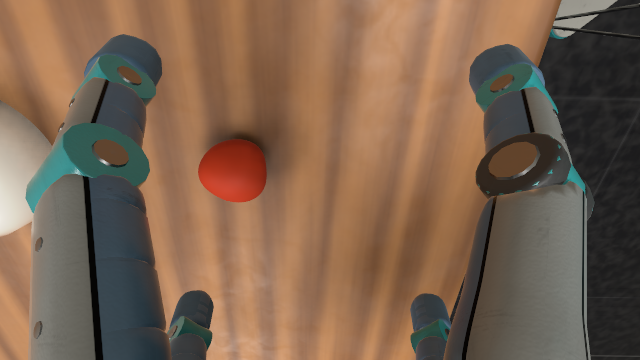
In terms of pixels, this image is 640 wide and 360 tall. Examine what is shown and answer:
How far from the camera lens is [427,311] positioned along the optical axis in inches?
5.55

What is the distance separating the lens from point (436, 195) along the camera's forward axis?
32.9cm

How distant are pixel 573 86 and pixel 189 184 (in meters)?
1.305

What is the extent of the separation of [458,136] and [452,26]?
9.2 centimetres

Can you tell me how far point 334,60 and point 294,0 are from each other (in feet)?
0.167

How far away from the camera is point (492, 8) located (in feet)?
0.801

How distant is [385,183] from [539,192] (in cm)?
26.8

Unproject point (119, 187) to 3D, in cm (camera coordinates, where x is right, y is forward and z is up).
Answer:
(-3.4, 5.6, -0.1)

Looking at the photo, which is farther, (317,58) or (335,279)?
(335,279)

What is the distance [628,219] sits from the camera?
4.671 feet

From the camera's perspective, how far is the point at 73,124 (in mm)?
61

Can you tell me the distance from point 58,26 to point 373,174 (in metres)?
0.275

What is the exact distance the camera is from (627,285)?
1635 millimetres

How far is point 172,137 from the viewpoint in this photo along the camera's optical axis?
0.969 ft

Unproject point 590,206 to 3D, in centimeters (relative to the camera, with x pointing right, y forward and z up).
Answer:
(4.8, 6.0, -0.5)

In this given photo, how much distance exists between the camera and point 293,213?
339 millimetres

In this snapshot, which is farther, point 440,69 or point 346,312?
point 346,312

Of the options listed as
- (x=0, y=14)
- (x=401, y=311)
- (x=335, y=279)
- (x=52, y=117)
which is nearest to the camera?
(x=0, y=14)

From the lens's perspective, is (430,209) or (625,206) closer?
(430,209)

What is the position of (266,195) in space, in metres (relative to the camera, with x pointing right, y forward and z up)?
(-0.052, 0.328, -0.015)

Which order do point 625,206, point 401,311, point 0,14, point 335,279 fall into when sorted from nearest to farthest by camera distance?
1. point 0,14
2. point 335,279
3. point 401,311
4. point 625,206

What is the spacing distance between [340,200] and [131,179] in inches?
10.90

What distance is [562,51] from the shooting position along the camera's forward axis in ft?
3.512
